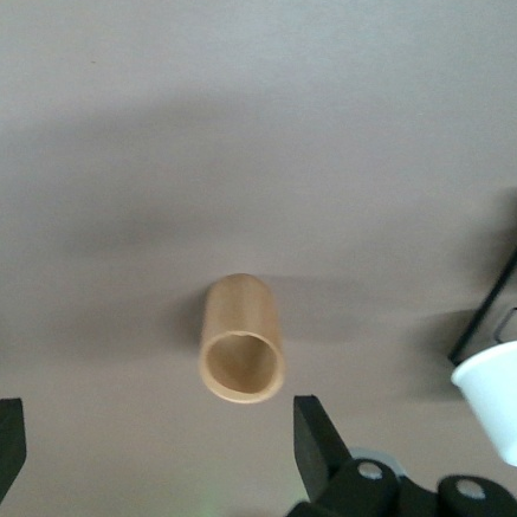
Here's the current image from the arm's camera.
- Versus the tan cylinder, is the white cup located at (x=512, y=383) further right or further left in the image?
- Right
- If the fingers spread to 4 centimeters, is the tan cylinder narrow enough for them?
- No
